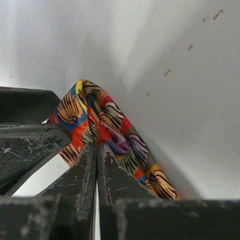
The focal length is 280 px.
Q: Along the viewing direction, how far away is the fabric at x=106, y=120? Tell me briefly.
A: Depth: 14.6 cm.
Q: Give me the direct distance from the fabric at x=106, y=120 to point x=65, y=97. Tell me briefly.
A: My estimate is 2.6 cm.
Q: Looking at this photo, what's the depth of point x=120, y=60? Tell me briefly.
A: Depth: 14.5 cm.
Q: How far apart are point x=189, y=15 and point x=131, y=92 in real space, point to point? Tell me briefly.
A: The distance is about 4.5 cm.
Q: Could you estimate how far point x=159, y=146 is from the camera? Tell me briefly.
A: Roughly 13.9 cm.
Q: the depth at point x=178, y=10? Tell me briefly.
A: Around 12.1 cm.
